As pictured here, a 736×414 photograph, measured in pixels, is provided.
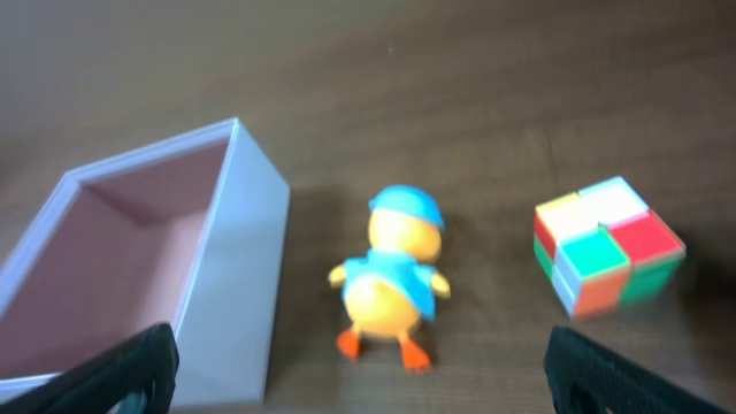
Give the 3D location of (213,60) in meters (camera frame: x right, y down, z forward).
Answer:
(-0.243, -0.234, 0.596)

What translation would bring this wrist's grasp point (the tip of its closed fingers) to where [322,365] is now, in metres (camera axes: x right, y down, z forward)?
(-0.028, 0.072, 0.155)

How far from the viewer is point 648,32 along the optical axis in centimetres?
33.6

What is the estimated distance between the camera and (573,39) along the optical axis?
364 millimetres

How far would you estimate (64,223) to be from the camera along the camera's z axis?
326 mm

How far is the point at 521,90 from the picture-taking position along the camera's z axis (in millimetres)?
344

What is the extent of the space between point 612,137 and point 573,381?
261 mm

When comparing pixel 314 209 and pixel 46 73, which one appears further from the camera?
pixel 46 73

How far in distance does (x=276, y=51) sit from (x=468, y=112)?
1.155ft

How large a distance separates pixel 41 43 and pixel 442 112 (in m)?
0.65

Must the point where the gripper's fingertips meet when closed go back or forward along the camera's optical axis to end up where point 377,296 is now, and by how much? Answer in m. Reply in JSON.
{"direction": "forward", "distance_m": 0.122}

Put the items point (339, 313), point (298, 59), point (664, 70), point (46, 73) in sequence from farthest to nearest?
1. point (46, 73)
2. point (298, 59)
3. point (664, 70)
4. point (339, 313)

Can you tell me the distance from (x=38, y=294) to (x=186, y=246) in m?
0.12

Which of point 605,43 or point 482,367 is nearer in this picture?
point 482,367

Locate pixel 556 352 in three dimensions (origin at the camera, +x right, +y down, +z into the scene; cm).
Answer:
(4.7, 3.6, 9.1)

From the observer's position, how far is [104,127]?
24.23 inches

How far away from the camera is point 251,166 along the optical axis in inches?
11.77

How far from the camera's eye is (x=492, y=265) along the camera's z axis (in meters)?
0.25

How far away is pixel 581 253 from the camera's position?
18.4 cm

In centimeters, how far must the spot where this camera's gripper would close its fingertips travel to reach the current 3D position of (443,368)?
15.2

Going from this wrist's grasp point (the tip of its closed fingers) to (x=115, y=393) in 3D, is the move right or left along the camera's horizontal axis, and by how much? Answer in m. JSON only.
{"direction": "left", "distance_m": 0.048}

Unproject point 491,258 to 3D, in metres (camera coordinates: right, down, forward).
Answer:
(0.087, 0.036, 0.256)

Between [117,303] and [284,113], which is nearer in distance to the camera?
[117,303]

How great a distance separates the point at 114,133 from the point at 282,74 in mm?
299

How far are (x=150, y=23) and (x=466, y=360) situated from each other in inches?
24.77

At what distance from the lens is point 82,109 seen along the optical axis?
2.243 ft

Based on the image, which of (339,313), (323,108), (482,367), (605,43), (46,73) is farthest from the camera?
(46,73)
